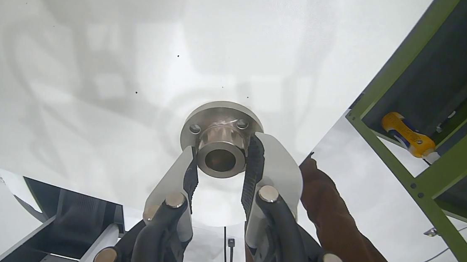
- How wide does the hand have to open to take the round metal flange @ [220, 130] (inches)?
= 1.7
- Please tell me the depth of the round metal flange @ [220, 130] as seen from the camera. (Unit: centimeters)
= 12.2
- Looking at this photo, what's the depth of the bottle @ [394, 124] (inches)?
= 23.2
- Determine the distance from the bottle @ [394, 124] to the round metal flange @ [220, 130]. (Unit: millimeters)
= 717
